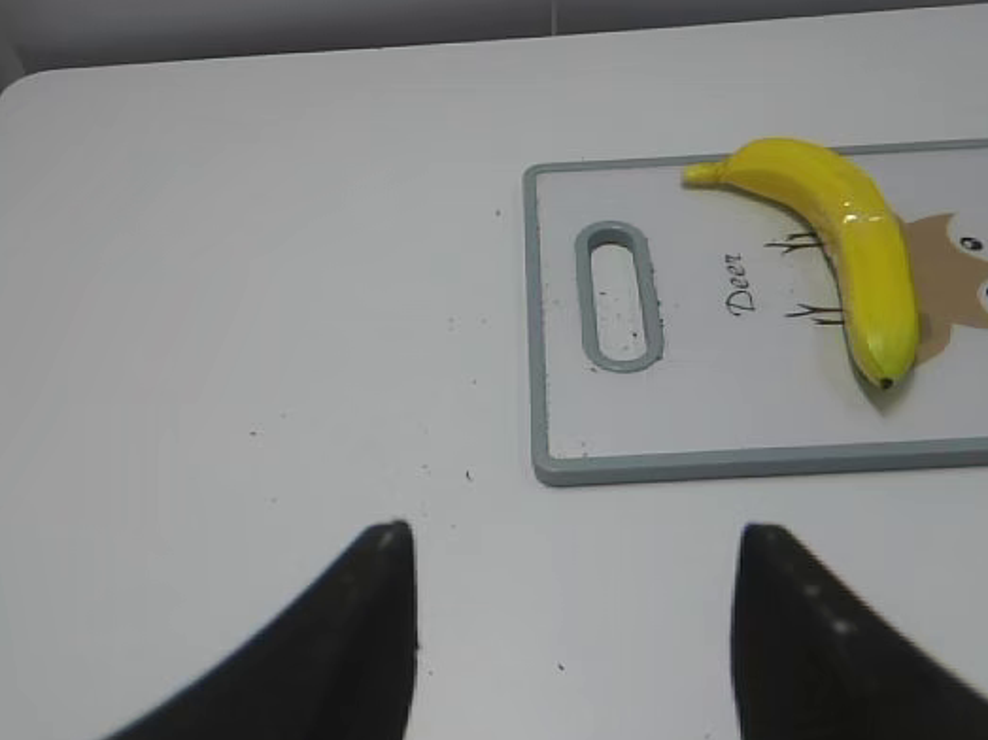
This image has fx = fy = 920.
> Would you need to slide right to line up with the banana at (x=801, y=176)? Reply YES or NO.
YES
> If the gripper moves 600 mm in the direction it points, is it still short of the banana, or not? Reply YES or NO.
NO
